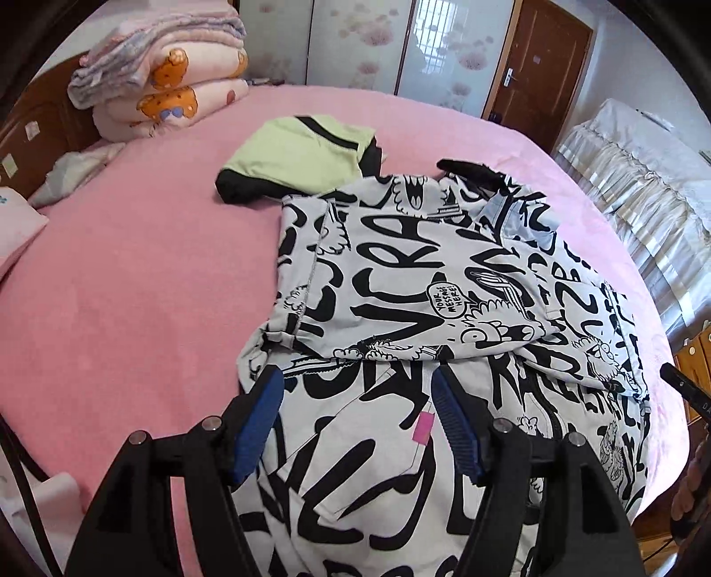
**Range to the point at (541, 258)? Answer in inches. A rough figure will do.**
16 in

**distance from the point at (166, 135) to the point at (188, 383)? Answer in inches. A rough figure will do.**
36 in

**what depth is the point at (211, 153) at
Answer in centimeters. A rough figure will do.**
54 cm

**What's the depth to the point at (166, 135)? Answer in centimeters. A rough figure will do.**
64 cm

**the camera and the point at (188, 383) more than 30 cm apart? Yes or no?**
no

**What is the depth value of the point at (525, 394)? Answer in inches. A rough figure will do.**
10 in

